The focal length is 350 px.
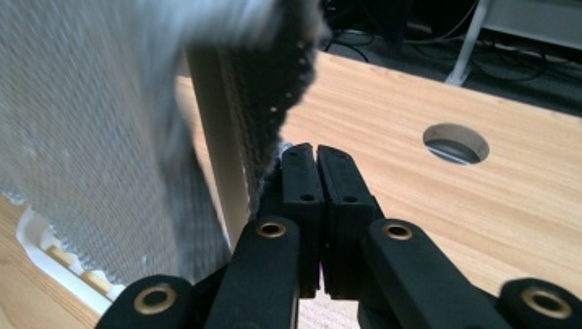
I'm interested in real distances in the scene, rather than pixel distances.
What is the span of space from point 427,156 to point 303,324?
0.158 metres

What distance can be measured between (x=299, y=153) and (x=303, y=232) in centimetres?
3.3

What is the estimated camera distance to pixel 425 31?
1.789 meters

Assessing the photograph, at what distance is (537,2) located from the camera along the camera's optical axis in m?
1.182

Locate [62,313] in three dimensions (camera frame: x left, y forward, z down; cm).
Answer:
(12.3, 18.5, 8.0)

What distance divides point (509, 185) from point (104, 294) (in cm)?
26.4

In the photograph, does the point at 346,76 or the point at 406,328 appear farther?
the point at 346,76

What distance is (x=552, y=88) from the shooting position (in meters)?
1.444

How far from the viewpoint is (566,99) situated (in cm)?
139.0

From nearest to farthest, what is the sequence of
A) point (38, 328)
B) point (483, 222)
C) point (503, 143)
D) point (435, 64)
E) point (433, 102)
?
1. point (38, 328)
2. point (483, 222)
3. point (503, 143)
4. point (433, 102)
5. point (435, 64)

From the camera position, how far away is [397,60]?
1.636 meters

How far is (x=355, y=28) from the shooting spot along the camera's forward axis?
6.150 ft

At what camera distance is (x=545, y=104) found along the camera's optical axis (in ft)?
4.490

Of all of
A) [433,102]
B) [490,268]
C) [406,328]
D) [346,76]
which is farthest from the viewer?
[346,76]

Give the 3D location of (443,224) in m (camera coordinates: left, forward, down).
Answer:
(-0.096, 0.224, 0.038)

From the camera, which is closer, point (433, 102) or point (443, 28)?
point (433, 102)

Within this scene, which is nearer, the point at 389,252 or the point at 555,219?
the point at 389,252

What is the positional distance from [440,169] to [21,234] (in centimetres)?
27.1

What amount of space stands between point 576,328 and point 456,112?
284 mm

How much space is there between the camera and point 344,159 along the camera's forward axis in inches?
4.01

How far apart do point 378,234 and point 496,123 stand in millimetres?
277

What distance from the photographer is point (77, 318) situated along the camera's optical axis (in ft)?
0.600

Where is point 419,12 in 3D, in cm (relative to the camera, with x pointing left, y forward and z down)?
(-63.6, 175.2, -75.7)
